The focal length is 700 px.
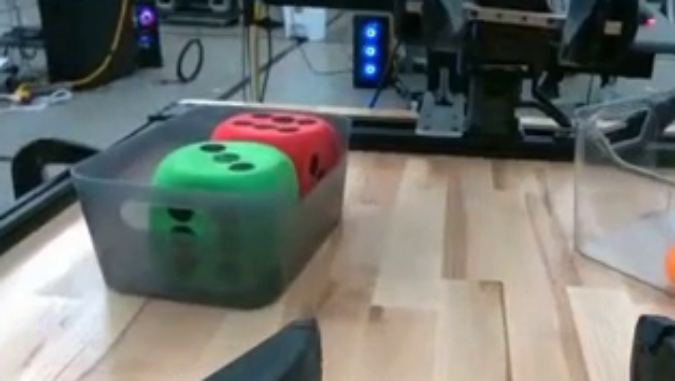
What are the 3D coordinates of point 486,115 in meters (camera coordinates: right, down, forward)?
(0.160, -0.080, 0.732)

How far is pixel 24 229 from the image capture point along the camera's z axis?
56.4 cm

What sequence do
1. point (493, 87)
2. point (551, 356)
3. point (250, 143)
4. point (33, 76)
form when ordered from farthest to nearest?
1. point (33, 76)
2. point (493, 87)
3. point (250, 143)
4. point (551, 356)

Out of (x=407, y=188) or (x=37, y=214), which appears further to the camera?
(x=407, y=188)

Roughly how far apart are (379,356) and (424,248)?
0.487 feet

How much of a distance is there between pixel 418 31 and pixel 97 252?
29.2cm

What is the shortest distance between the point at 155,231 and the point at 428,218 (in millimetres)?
235

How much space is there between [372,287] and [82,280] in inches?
7.74

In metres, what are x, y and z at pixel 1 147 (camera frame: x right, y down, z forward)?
(-1.637, -0.206, 3.646)

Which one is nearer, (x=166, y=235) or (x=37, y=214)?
(x=166, y=235)

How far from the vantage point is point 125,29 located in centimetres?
443.0

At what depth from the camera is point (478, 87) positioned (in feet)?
2.387

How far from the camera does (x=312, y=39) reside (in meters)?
5.120

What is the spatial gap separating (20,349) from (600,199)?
0.387 m

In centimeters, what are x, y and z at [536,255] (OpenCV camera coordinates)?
(15.2, 4.9, 51.6)

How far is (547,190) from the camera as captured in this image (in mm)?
644

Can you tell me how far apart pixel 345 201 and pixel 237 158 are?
0.176 metres

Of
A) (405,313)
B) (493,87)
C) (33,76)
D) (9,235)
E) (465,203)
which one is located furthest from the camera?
(33,76)

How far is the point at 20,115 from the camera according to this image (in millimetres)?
4151

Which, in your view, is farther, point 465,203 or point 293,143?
point 465,203

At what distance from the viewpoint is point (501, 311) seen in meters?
0.442

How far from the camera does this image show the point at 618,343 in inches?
15.84

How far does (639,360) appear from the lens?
9.9 centimetres
